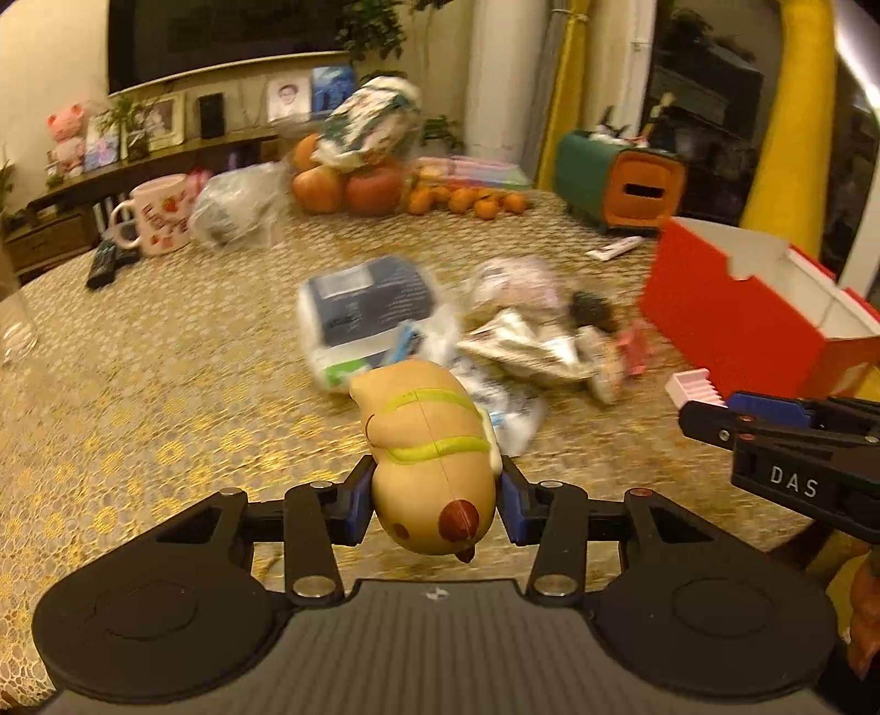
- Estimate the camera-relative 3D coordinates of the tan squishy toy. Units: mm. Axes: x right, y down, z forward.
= (-1, 23, 121)
